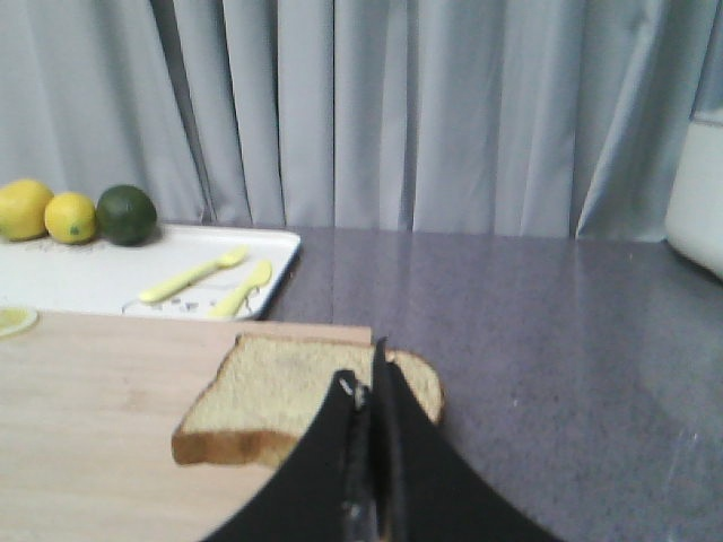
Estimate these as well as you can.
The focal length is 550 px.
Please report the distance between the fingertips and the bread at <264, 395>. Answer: 225 mm away.
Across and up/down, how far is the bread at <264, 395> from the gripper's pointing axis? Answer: Shift 59 mm left and 120 mm down.
